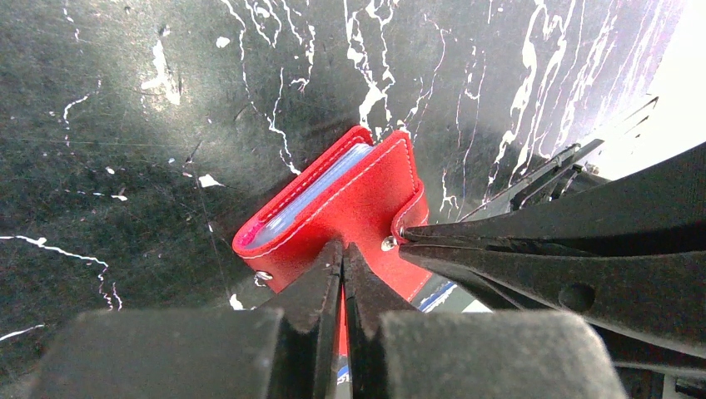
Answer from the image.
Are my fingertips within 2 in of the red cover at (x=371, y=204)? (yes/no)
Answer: yes
